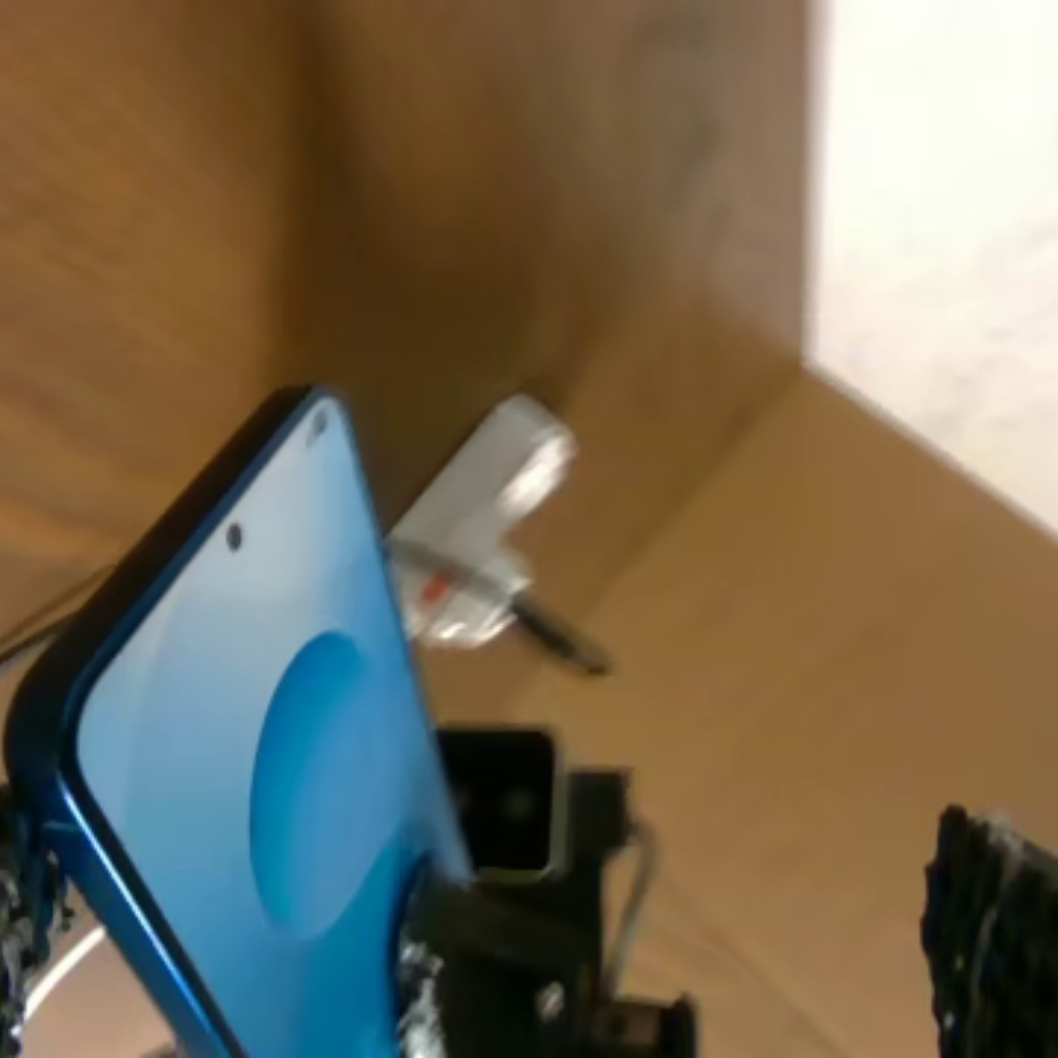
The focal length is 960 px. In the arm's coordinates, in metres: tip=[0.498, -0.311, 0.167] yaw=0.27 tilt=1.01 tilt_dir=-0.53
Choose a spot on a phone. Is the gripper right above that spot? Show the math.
Phone: pixel (221, 759)
Going straight down, the gripper lands at: (217, 598)
Gap right in the image ≈ -0.011 m
Gap up in the image ≈ -0.011 m
Image right, in the arm's axes = (cos(yaw), sin(yaw)) = (cos(0.27), sin(0.27)) = (0.964, 0.267)
Image up, in the arm's axes = (-sin(yaw), cos(yaw)) = (-0.267, 0.964)
Move = gap right * image right + gap up * image up = -0.011 * (0.964, 0.267) + (-0.011) * (-0.267, 0.964) = (-0.008, -0.014) m
Target = tip + move = (0.498, -0.311) + (-0.008, -0.014) = (0.490, -0.325) m
Length of the move = sqrt((-0.008)^2 + (-0.014)^2) = 0.016 m
Lined up (within 0.02 m)? 0.016 < 0.02, so yes
